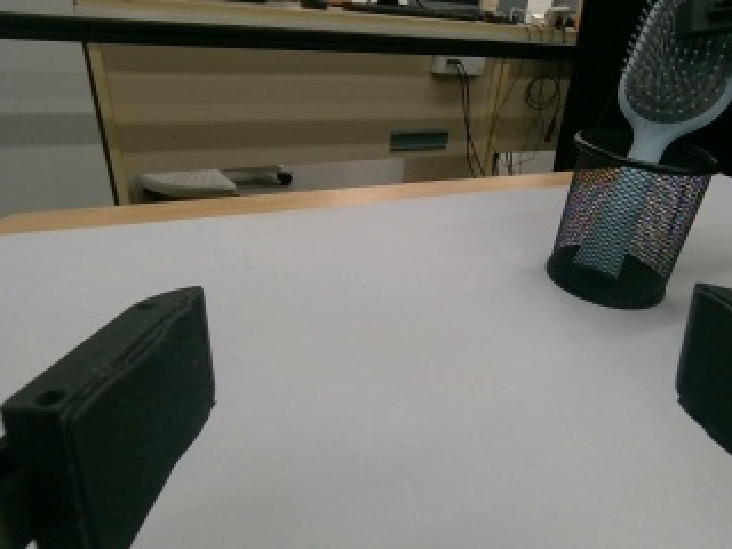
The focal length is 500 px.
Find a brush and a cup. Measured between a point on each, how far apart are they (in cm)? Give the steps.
Brush: at (682, 69), depth ≈ 32.2 cm
Cup: at (632, 207), depth ≈ 29.9 cm
Offset in the image plane ≈ 10.3 cm
Depth offset = 32.2 − 29.9 = 2.3 cm
Distance = √(offset in the image plane² + depth offset²) = √(10.3² + 2.3²) = 10.6 cm
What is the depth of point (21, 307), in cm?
27.7
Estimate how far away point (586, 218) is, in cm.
32.2
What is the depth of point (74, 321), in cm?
27.0
